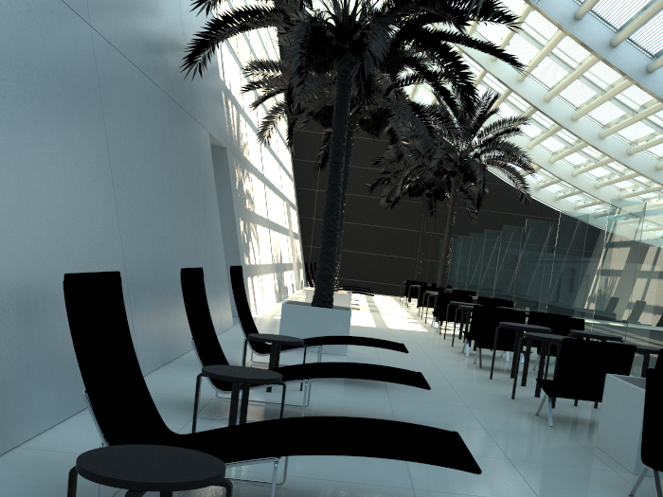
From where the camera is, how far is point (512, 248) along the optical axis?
66.1 feet

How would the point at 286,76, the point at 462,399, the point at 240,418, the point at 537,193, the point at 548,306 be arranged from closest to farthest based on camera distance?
the point at 240,418 → the point at 462,399 → the point at 548,306 → the point at 286,76 → the point at 537,193

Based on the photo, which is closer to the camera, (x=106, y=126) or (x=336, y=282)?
(x=106, y=126)

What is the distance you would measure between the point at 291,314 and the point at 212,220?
8.48 ft

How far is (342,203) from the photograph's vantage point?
59.6 ft

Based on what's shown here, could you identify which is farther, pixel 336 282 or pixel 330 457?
pixel 336 282

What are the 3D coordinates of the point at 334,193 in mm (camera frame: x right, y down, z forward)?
(55, -784, 12342)

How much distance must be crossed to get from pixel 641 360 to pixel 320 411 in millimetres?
5590

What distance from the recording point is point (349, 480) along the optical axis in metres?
5.03

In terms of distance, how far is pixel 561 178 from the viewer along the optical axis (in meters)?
30.2

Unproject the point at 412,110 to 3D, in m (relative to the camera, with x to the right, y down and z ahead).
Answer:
(1.70, -2.85, 17.75)

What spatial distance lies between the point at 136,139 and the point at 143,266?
1433 mm

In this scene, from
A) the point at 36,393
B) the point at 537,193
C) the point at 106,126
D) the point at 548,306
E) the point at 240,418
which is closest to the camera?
the point at 36,393

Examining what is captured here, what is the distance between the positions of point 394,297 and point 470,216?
4821 mm

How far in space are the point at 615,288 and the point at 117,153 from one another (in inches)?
279

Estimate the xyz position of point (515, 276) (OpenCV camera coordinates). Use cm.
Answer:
(452, 69, 2016)

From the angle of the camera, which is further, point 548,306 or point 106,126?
point 548,306

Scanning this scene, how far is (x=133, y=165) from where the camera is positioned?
889 centimetres

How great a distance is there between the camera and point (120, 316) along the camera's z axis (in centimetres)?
466

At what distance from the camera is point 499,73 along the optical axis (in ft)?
79.6

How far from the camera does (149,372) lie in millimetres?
8333

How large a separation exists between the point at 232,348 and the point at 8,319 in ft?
19.8

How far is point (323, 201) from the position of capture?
37.0m
